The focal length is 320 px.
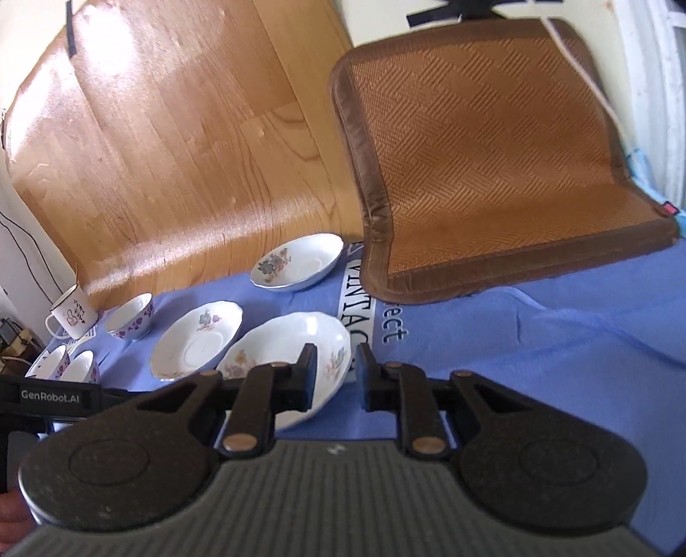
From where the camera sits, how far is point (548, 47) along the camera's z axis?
0.240m

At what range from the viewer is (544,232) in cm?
25.5

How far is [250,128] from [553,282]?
0.392 m

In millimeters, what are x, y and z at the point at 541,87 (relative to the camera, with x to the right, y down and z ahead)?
(245, -219, 268)

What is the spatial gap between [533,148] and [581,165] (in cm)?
7.7

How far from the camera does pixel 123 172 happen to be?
17.21 inches

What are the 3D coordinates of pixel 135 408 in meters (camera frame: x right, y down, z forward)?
(-0.048, 0.033, 0.061)

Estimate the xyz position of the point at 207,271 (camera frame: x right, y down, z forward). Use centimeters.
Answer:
(-19.8, -0.3, 47.9)

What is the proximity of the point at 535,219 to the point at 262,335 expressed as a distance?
0.291 meters

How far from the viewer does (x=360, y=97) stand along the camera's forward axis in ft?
1.077

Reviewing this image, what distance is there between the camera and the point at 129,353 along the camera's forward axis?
363mm

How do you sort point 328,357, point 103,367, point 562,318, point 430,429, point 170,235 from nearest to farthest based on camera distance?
point 430,429
point 562,318
point 328,357
point 103,367
point 170,235

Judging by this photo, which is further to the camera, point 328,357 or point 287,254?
point 287,254

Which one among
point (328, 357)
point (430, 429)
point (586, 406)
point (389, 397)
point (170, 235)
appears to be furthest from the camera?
point (170, 235)

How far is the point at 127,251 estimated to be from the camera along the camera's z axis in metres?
0.538

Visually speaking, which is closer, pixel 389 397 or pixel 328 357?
pixel 389 397

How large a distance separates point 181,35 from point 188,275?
37.5 centimetres

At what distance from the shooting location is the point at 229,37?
0.306 meters

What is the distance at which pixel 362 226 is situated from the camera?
41.1 cm

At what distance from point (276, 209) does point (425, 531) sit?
1.471 ft

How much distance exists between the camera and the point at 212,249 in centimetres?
48.8

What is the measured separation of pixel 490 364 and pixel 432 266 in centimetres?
12.1
